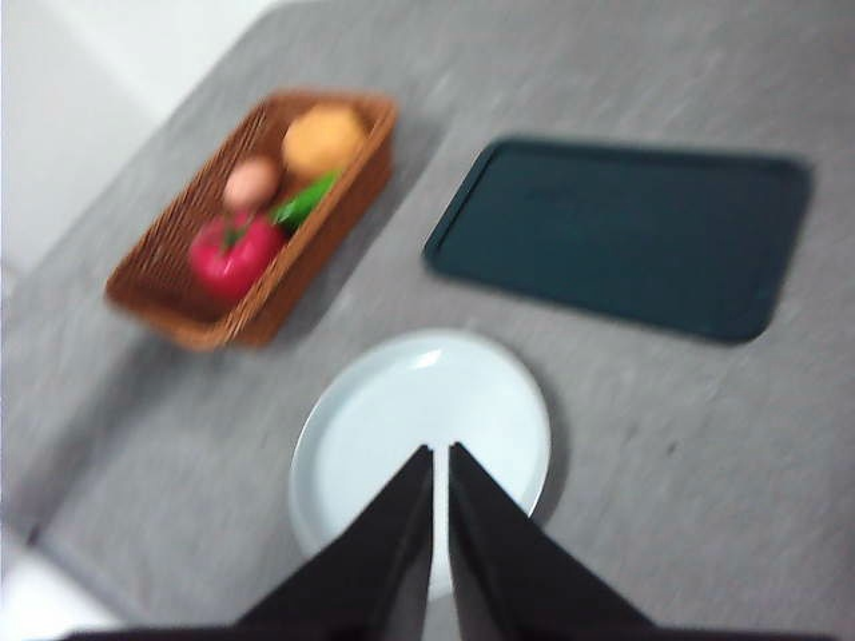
Question: What's the sideways correction so the jaws line up with the glossy red tomato? Give it in inches.
Answer: 7.0 inches left or so.

Question: if the hand moves 7 inches straight ahead, does it still fall short of the glossy red tomato
Answer: yes

Question: fingertips to the white plate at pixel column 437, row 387, forward component along the approach axis only? Give it in inches.
Answer: 11.4 inches ahead.

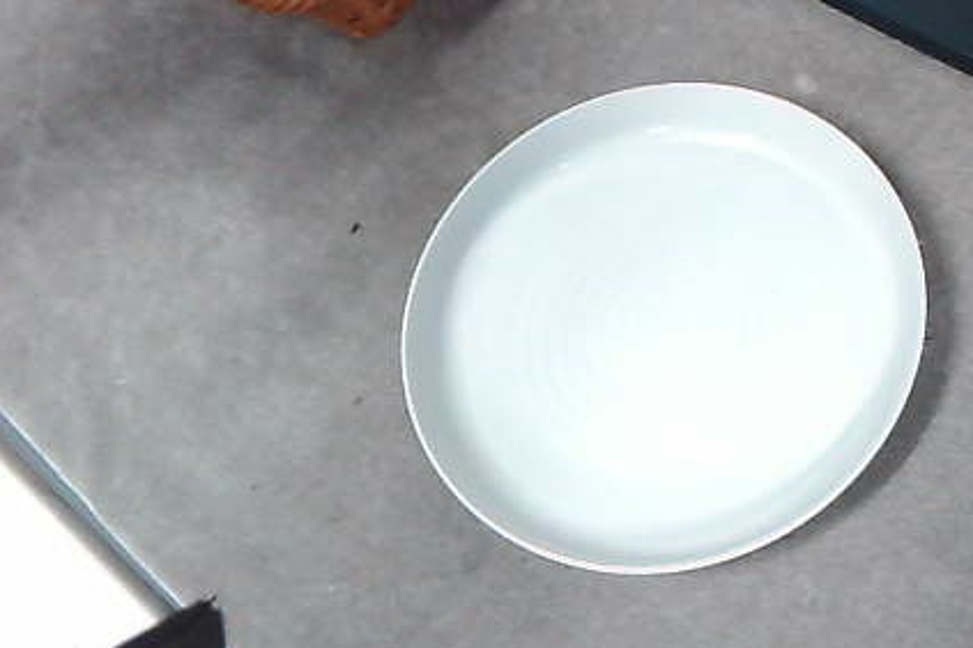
Question: What's the sideways correction so the jaws line up with the plate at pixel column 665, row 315? Give it in inches.
Answer: 0.9 inches right or so.

Question: if the hand moves 20 inches straight ahead, does it still fall short of the plate
Answer: no

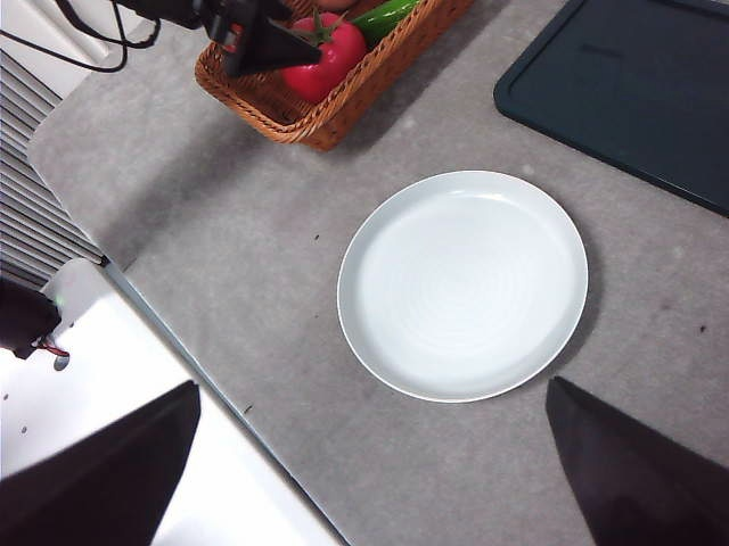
Question: What's the sideways correction so the jaws line up with the dark tray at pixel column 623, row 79? Give it in inches.
Answer: 7.9 inches right or so.

Question: if the hand moves 4 inches straight ahead, does it still fall short of the white plate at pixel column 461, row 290
Answer: yes

